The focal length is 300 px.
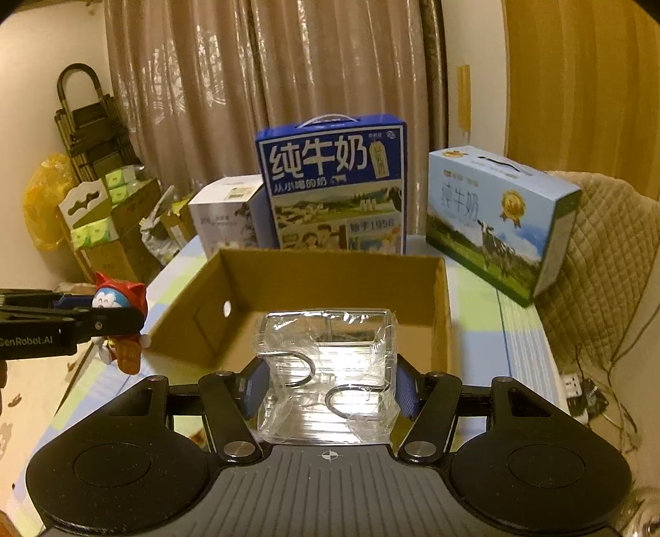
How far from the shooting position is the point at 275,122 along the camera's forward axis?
1.312 m

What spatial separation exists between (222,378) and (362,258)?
1.071 feet

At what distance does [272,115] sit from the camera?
128.7 cm

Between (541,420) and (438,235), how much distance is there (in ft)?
1.929

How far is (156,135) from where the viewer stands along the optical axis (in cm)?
148.6

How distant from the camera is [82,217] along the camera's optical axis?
41.27 inches

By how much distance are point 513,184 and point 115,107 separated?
2213 mm

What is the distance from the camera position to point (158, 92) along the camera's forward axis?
1.310 metres

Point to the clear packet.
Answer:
(327, 371)

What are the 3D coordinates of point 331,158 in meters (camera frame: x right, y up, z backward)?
(0.003, 0.189, -0.431)

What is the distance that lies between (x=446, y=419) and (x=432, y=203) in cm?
58.0

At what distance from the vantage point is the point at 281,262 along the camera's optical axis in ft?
1.456

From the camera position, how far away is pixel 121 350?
0.602 ft

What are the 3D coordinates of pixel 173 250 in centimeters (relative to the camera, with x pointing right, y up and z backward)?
(-62.0, 14.1, -112.0)

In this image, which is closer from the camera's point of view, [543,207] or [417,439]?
[417,439]

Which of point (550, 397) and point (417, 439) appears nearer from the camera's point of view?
point (417, 439)

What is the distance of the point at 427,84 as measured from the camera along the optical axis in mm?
1077

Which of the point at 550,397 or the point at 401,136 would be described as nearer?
the point at 550,397
